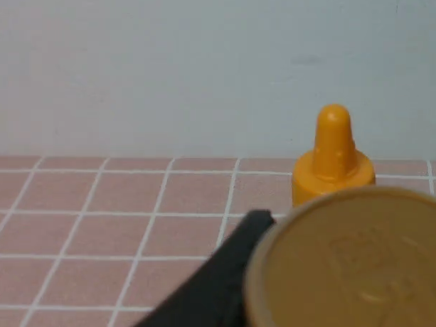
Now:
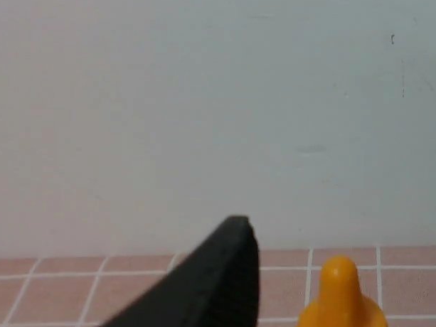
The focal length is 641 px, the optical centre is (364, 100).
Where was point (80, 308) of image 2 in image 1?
[83, 200]
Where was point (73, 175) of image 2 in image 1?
[74, 74]
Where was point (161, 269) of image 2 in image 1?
[160, 169]
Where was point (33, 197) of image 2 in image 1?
[35, 94]
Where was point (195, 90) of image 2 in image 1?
out of view
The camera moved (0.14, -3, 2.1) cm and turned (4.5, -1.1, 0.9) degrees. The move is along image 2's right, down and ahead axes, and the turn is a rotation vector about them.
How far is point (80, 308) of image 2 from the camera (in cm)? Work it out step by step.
Match in image 1: (83, 200)
Lens distortion: small
Corrected for the turn = (83, 200) rotated by (-4.5, 1.1, -0.9) degrees = (95, 256)
Disparity in y = 256 − 308 = -52 px
Pixels from centre = 256 − 100 = 156 px
Depth = (focal length × move down − pixels from centre × move ahead) ÷ disparity = (641 × (-3) − 156 × 2.1) ÷ (-52) = (-1923 − 327.6) ÷ (-52) = -2250.6 ÷ (-52) = 43.3 cm
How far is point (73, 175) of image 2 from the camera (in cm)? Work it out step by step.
Match in image 1: (74, 74)
Lens distortion: small
Corrected for the turn = (74, 74) rotated by (-4.5, 1.1, -0.9) degrees = (89, 129)
Disparity in y = 129 − 175 = -46 px
Pixels from centre = 129 − 100 = 29 px
Depth = (focal length × move down − pixels from centre × move ahead) ÷ disparity = (641 × (-3) − 29 × 2.1) ÷ (-46) = (-1923 − 60.9) ÷ (-46) = -1983.9 ÷ (-46) = 43.1 cm
